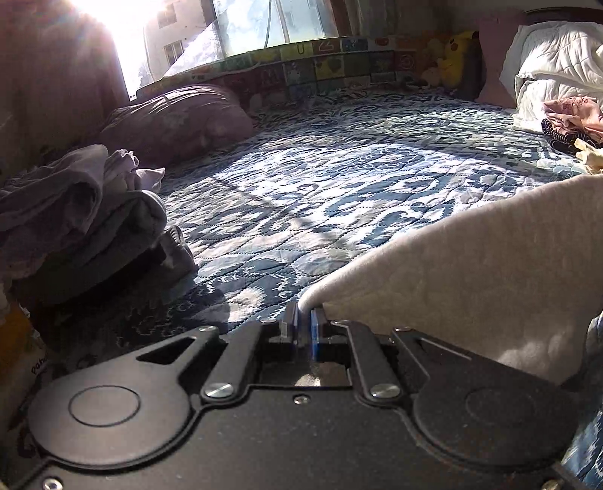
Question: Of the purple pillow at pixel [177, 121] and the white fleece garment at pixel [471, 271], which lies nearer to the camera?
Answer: the white fleece garment

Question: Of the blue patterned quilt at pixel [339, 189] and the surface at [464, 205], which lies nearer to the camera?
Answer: the surface at [464, 205]

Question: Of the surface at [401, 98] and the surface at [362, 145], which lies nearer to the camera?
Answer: the surface at [362, 145]

